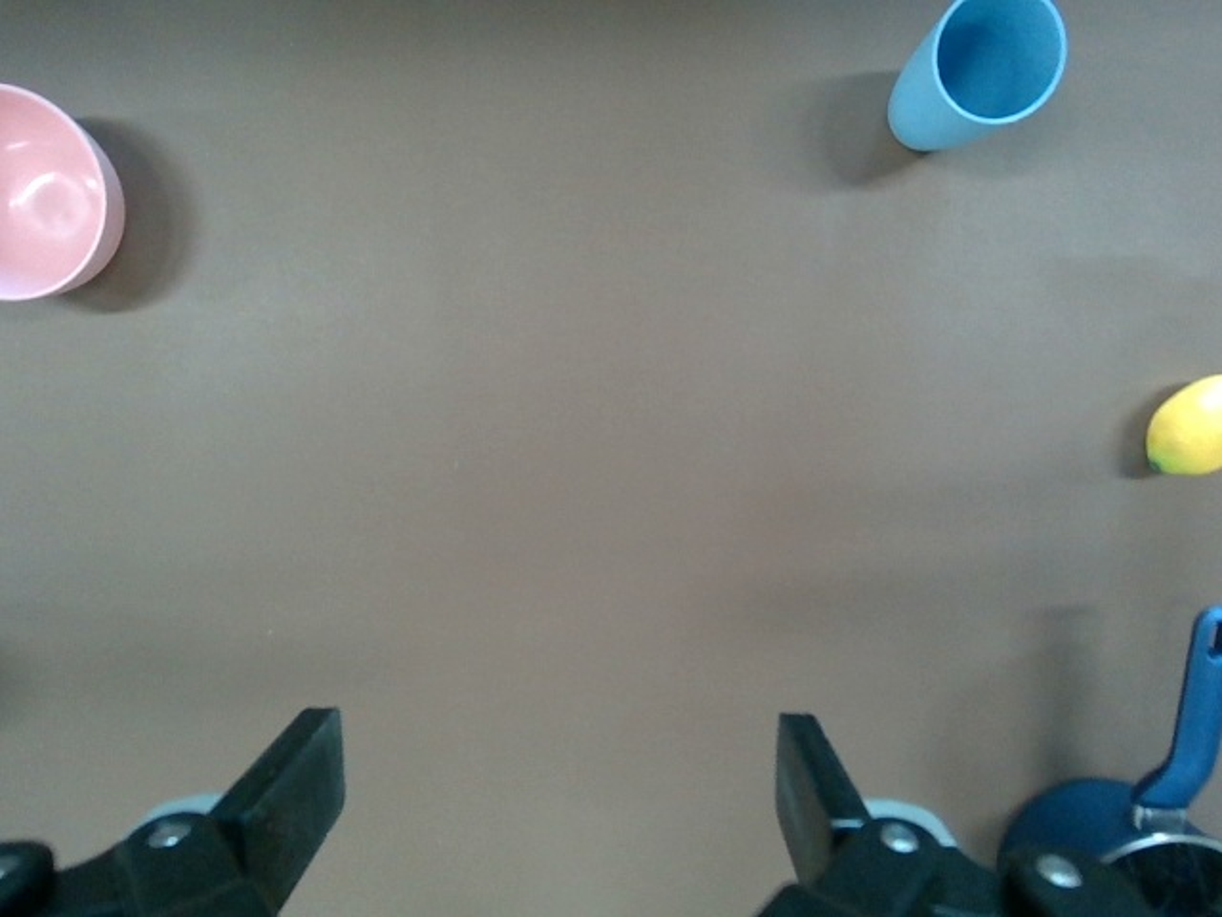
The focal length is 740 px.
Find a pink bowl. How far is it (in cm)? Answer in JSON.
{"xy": [48, 191], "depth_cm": 52.2}
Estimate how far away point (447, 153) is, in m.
0.526
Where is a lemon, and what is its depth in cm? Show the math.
Location: (1188, 426)
Edges: (1182, 388), (1182, 474)
Span in pixels = 474 - 388 = 86 px
Actual span ≈ 6.2 cm
Depth = focal length · actual span / span in pixels = 740 · 6.2 / 86 = 53.3 cm
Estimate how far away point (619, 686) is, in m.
0.586
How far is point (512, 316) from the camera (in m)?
0.543
